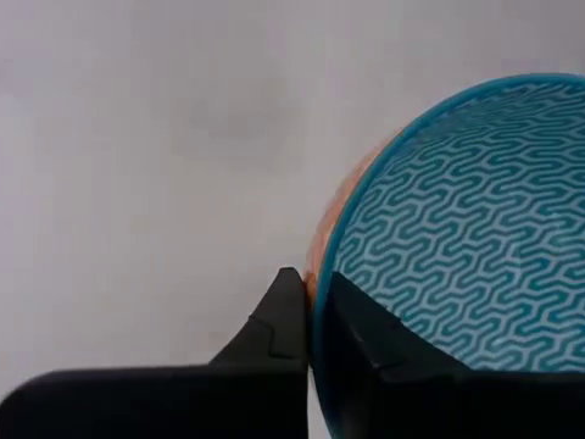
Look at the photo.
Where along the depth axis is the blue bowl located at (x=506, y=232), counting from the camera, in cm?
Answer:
It's 13.7 cm away.
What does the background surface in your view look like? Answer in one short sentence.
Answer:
It is a plain, pale greyish surface.
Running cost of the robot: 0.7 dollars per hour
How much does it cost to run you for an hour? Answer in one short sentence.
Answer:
It costs 0.7 dollars per hour to run me.
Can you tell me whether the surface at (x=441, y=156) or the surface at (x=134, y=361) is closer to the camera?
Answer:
The surface at (x=441, y=156).
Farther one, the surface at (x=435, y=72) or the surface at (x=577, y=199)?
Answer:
It would be the surface at (x=435, y=72).
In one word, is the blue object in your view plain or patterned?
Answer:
Patterned
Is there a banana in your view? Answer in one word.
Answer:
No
